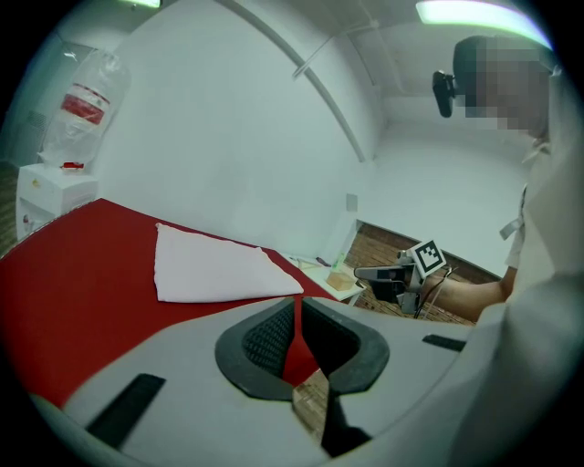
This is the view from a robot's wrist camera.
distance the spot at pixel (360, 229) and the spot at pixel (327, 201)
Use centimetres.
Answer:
68.5 cm
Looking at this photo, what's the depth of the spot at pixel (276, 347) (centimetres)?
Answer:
7.6 cm
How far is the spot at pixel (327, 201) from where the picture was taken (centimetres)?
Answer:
136.7 cm
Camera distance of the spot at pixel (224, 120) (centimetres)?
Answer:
58.7 cm
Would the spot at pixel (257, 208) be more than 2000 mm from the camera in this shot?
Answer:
no
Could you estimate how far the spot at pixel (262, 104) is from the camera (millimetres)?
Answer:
668 mm
